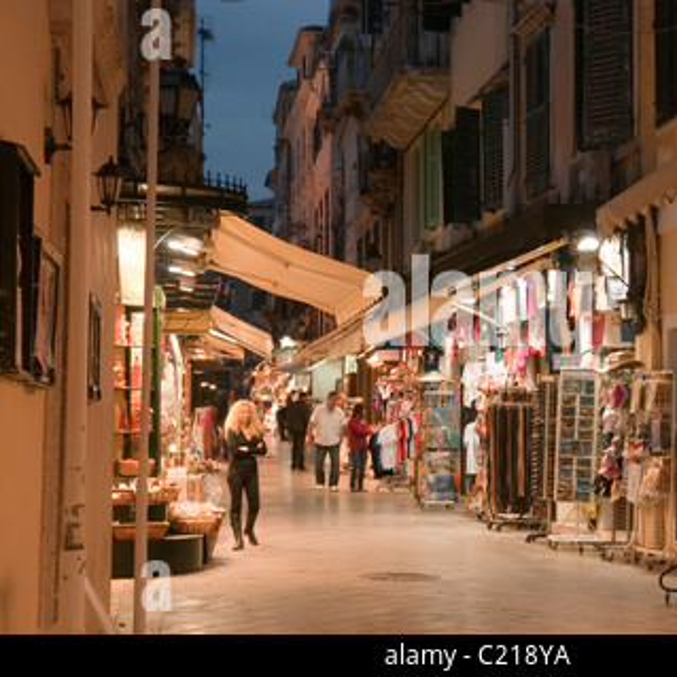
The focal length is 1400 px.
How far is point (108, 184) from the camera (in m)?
8.44
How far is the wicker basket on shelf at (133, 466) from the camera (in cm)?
1385.9
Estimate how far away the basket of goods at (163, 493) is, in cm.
1384.0
